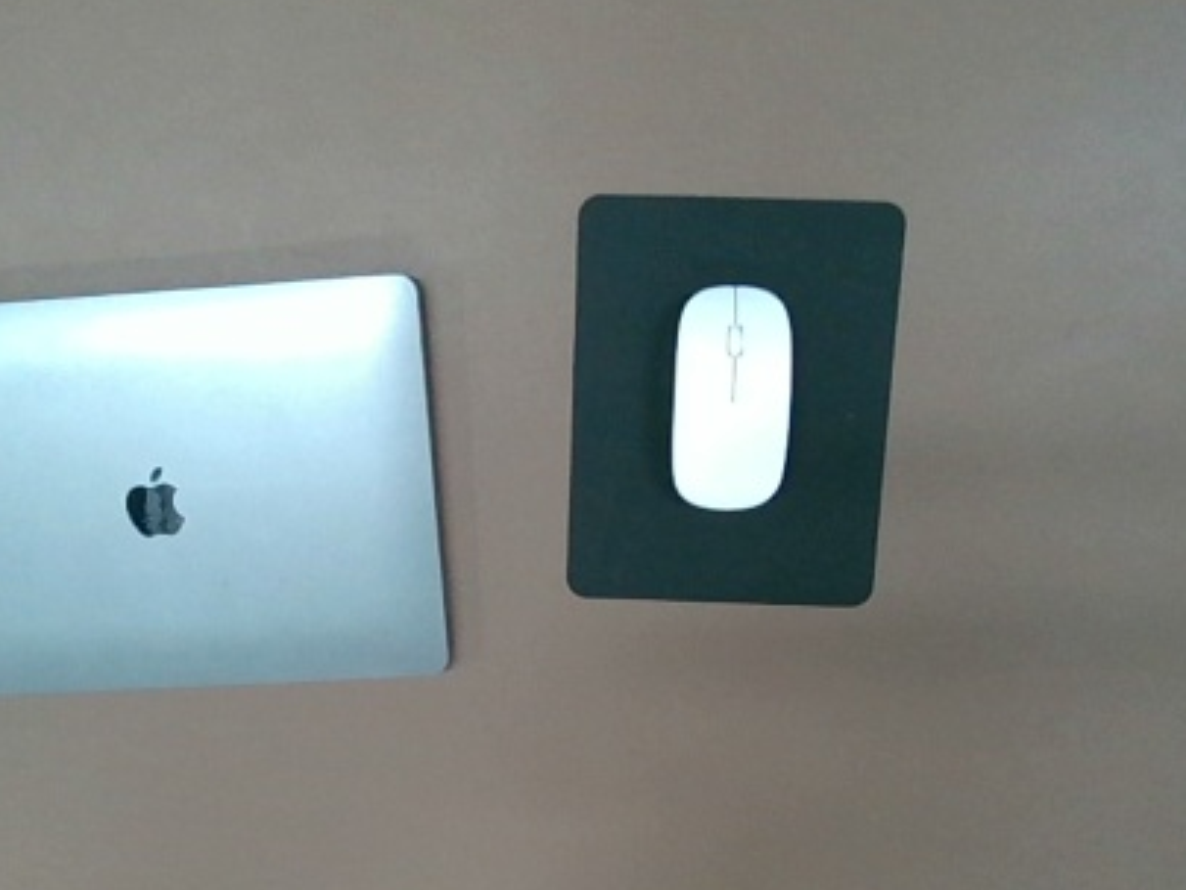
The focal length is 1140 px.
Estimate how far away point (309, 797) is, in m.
0.654
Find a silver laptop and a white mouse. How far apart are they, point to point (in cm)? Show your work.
Silver laptop: at (168, 489), depth ≈ 60.7 cm
White mouse: at (735, 327), depth ≈ 56.7 cm
Difference in the image plane ≈ 30.6 cm
Depth difference = 60.7 - 56.7 = 4.0 cm
Distance = sqrt(difference in the image plane^2 + depth difference^2) = sqrt(30.6^2 + 4.0^2) = 30.9 cm
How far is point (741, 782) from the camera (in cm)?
64.3
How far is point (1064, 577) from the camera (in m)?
0.609
